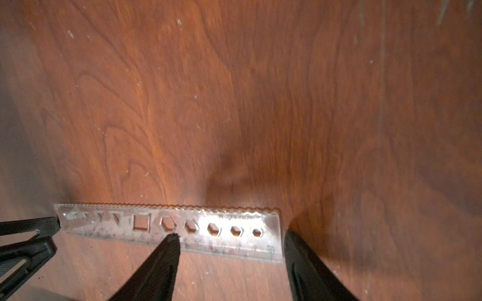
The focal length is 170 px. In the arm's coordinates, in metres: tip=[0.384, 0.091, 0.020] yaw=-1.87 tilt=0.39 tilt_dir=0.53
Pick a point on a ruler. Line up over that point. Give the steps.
Ruler: pixel (230, 232)
Where the gripper would land: (240, 233)
Gap right in the image ≈ -0.007 m
Gap up in the image ≈ -0.002 m
Image right, in the arm's axes = (cos(yaw), sin(yaw)) = (cos(-1.87), sin(-1.87)) = (-0.295, -0.956)
Image up, in the arm's axes = (-sin(yaw), cos(yaw)) = (0.956, -0.295)
Move = gap right * image right + gap up * image up = -0.007 * (-0.295, -0.956) + (-0.002) * (0.956, -0.295) = (0.000, 0.007) m
Target = tip + move = (0.384, 0.091) + (0.000, 0.007) = (0.384, 0.098) m
Distance to move = sqrt(0.000^2 + 0.007^2) = 0.007 m
Lined up to begin with (within 0.02 m)? 0.007 < 0.02, so yes
